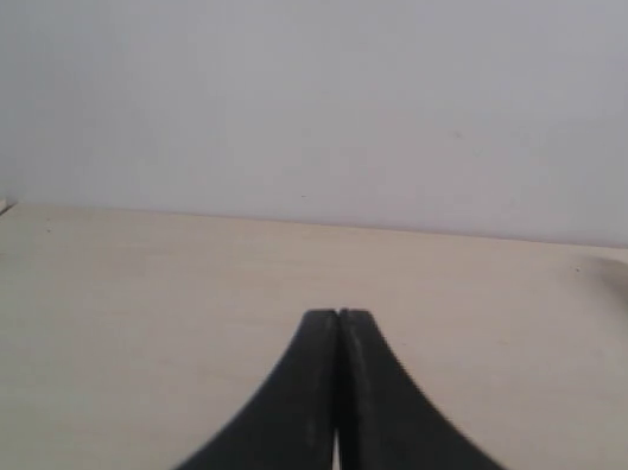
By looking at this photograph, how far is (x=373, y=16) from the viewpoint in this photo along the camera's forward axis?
0.590 meters

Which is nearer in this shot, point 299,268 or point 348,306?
point 348,306

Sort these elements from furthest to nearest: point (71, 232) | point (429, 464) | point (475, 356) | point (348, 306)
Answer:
point (71, 232)
point (348, 306)
point (475, 356)
point (429, 464)

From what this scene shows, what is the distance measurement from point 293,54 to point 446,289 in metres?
0.296

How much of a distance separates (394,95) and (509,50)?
12.8 cm

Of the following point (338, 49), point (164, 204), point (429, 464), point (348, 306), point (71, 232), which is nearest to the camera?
point (429, 464)

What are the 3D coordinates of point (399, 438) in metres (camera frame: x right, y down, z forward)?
(0.011, 0.025, 0.074)

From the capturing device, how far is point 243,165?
69.3cm

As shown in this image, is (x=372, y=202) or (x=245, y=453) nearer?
(x=245, y=453)

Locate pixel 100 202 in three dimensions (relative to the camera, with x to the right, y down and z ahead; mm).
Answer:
(-262, -41, 733)

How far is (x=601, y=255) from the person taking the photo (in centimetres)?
68.9

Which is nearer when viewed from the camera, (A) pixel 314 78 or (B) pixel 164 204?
(A) pixel 314 78

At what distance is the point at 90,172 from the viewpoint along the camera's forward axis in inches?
28.01

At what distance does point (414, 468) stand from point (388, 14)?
1.911ft

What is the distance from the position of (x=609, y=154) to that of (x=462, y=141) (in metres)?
0.169

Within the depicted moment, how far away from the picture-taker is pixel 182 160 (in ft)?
2.280

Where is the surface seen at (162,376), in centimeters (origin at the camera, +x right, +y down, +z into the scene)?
(-11.6, 10.8, 46.5)

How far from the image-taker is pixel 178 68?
63.4 cm

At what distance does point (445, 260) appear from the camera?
656 mm

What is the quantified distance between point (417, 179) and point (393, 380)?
616 millimetres

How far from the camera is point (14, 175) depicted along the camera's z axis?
28.34 inches

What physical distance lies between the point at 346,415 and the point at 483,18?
57.4 centimetres

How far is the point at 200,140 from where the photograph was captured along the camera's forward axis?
0.679 metres
